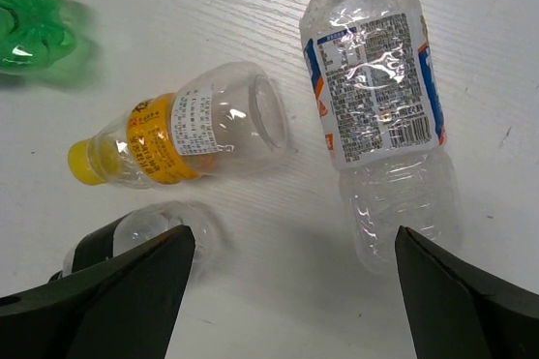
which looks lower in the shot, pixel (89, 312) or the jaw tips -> In the shot, pixel (89, 312) appears lower than the jaw tips.
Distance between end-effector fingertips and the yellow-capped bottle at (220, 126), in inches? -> About 3.4 inches from the yellow-capped bottle at (220, 126).
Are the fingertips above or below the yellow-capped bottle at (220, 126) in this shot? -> The fingertips appear below the yellow-capped bottle at (220, 126) in the shot.
